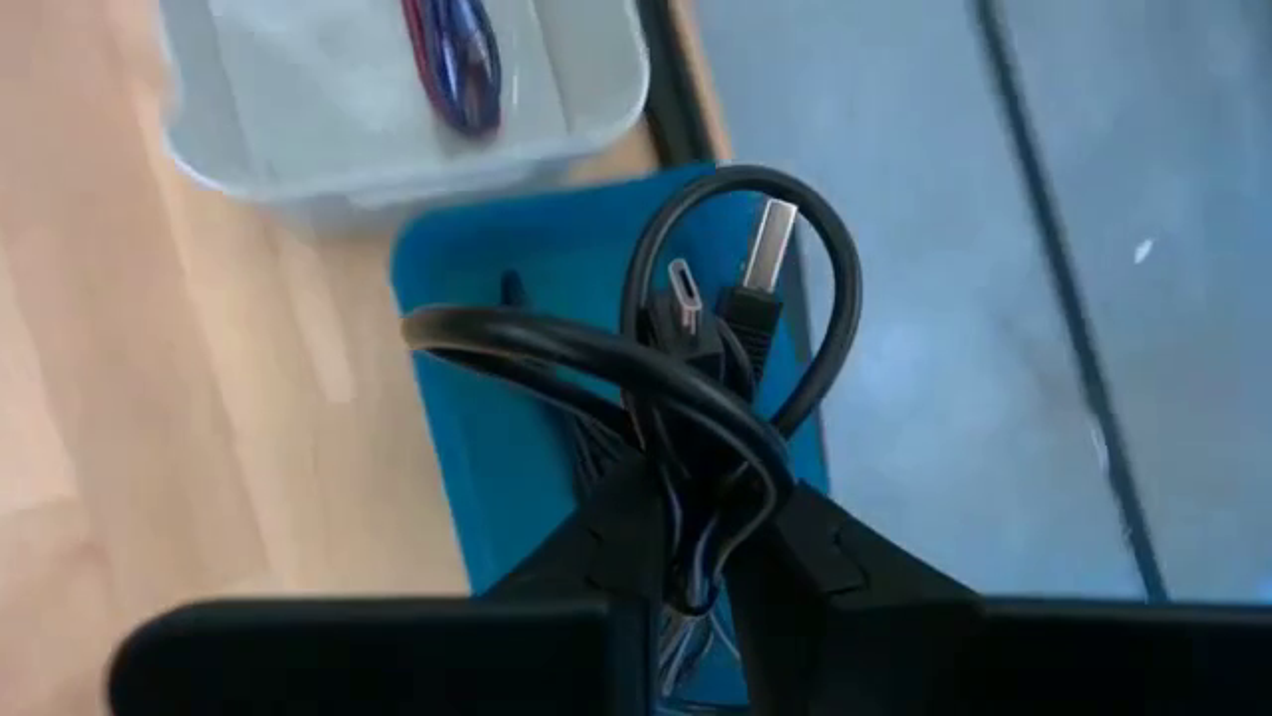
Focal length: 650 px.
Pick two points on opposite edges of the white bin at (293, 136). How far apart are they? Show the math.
Physical size ≈ 13.5 cm
Opposite edges: (171, 112), (640, 112)
Size in the image = 640 - 171 = 469 px
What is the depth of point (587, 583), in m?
0.06
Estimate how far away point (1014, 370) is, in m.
1.40
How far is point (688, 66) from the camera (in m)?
0.29
